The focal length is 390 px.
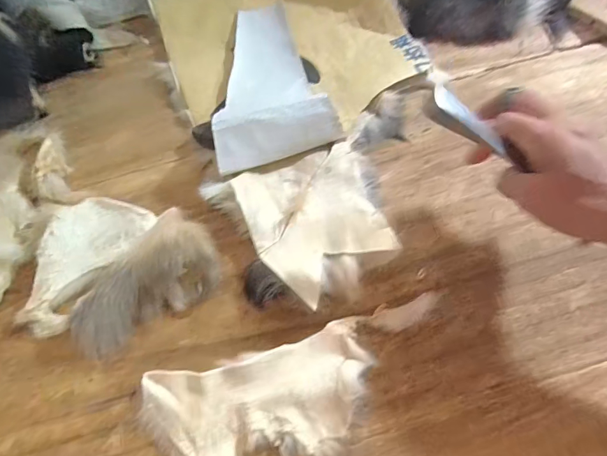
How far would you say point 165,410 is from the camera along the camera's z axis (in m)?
0.287

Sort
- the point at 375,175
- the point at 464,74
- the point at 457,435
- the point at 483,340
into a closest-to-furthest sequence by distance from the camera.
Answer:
the point at 457,435
the point at 483,340
the point at 375,175
the point at 464,74

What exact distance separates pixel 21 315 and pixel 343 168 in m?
0.308

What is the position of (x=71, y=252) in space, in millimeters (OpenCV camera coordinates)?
(-206, 22, 347)

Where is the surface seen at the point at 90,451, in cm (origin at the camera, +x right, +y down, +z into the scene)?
(-15.6, 16.3, 28.6)

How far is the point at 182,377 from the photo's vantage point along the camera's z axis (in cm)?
29.6

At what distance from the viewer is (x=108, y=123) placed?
17.72 inches

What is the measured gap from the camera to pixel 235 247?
356 mm

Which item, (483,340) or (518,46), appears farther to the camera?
(518,46)

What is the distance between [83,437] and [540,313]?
0.363m

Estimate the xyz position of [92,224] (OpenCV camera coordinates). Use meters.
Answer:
(-0.194, -0.003, 0.359)

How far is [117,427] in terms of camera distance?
29.3cm

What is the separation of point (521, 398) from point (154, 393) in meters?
0.271

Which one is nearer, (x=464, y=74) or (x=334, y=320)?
(x=334, y=320)

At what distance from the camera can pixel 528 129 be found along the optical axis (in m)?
0.256

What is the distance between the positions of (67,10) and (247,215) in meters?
0.394

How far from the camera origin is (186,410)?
11.29 inches

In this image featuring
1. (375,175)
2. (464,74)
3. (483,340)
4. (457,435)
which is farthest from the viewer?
(464,74)

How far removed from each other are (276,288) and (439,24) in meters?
0.364

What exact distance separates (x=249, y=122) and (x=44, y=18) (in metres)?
0.342

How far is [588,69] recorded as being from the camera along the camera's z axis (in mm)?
433

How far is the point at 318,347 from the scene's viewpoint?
30.0 centimetres
